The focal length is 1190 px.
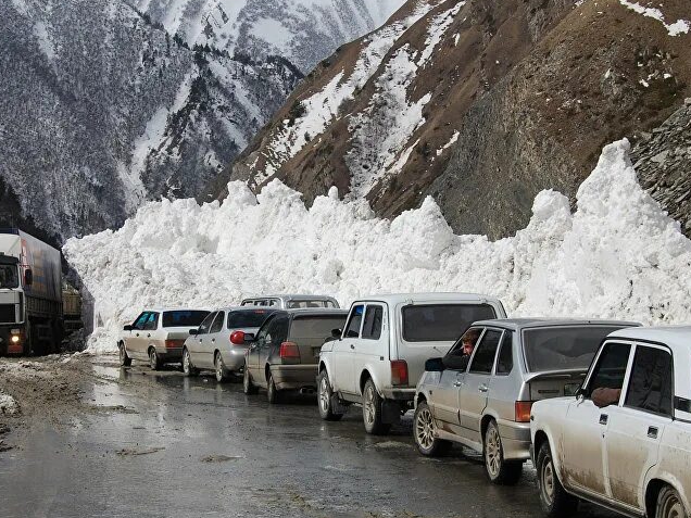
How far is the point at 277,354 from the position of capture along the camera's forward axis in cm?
1937

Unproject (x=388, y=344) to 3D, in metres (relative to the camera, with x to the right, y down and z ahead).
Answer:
(0.52, 1.03, 14.32)

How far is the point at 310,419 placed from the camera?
55.9 feet

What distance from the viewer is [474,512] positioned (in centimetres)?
942

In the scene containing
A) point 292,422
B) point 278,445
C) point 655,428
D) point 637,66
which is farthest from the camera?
point 637,66

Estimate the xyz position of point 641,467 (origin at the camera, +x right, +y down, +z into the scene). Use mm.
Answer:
(1839, 1298, 7462)

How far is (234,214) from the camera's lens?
190 feet

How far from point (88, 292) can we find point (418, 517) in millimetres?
40569

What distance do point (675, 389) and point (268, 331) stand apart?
13.6 meters

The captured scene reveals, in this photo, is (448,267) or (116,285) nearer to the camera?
(448,267)

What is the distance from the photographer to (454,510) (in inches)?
372

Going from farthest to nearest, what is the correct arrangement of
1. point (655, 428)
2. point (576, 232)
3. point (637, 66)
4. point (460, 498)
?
point (637, 66) → point (576, 232) → point (460, 498) → point (655, 428)

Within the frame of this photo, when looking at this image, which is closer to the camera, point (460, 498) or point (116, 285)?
point (460, 498)

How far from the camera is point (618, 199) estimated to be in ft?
75.6

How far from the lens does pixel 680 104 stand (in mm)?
39528

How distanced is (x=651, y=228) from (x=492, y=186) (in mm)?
25060

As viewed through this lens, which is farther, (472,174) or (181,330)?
(472,174)

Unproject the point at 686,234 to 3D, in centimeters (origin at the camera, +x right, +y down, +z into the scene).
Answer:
(747, -55, 2646)

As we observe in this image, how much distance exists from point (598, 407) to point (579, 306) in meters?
13.9

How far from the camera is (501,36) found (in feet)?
227

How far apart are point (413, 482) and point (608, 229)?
12.8 m

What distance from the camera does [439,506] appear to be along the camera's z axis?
9.66 meters

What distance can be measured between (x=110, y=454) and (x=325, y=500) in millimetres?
3953
